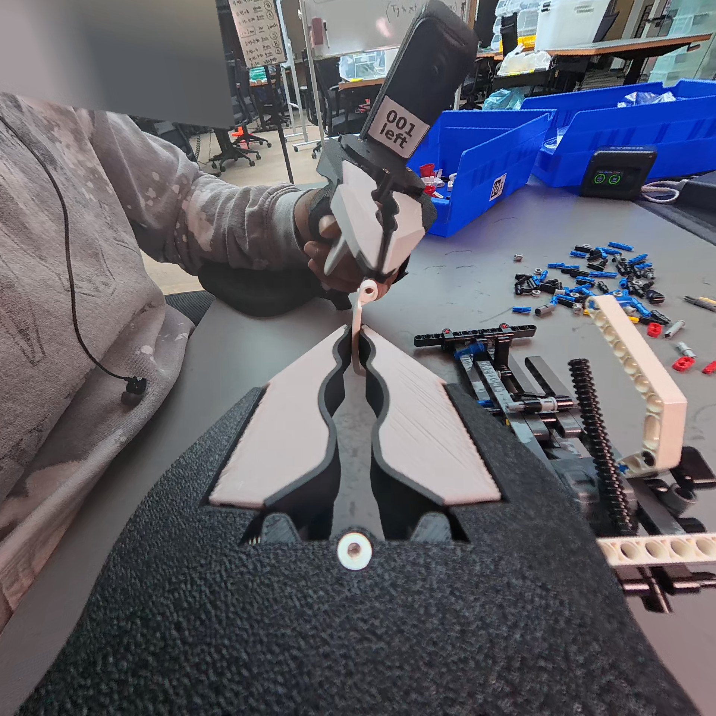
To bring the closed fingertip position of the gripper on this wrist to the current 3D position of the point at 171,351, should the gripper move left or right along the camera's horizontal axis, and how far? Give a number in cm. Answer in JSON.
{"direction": "left", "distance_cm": 17.5}

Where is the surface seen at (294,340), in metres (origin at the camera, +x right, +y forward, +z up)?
(-0.063, 0.296, 0.017)

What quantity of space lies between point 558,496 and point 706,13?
6.527 metres

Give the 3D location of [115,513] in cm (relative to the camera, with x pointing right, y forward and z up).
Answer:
(-15.4, 19.1, -9.9)

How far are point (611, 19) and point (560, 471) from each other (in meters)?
5.199

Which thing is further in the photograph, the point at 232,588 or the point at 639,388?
the point at 639,388

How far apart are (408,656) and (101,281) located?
298 millimetres

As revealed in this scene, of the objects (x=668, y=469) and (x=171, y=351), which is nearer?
(x=668, y=469)

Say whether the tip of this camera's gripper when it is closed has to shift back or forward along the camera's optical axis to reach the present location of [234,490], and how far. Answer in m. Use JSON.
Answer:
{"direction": "back", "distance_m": 0.087}

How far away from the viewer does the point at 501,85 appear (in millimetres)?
2306

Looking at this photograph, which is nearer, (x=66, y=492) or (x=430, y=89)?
(x=66, y=492)

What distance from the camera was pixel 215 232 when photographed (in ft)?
1.129

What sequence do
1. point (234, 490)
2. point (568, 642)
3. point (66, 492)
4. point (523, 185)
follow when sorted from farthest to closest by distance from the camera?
point (523, 185) > point (66, 492) > point (234, 490) > point (568, 642)

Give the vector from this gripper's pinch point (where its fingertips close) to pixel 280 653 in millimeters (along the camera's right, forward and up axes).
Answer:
(-11, -112, -55)

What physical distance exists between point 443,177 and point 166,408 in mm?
633

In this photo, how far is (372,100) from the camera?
2607 mm

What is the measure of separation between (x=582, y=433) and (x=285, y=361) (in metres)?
0.220

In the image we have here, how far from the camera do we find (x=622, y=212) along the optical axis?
417 mm

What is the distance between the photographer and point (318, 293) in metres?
0.347

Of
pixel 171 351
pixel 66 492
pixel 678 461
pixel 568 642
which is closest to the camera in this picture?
pixel 568 642

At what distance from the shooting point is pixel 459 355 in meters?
0.243

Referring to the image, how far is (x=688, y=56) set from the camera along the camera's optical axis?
3.672 meters

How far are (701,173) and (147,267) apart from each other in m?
2.268

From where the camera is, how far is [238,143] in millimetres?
4635

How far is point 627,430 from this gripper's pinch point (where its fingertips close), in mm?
189

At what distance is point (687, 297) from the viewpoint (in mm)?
275

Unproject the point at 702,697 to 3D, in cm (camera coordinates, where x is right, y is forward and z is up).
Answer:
(13.3, 11.6, -13.0)
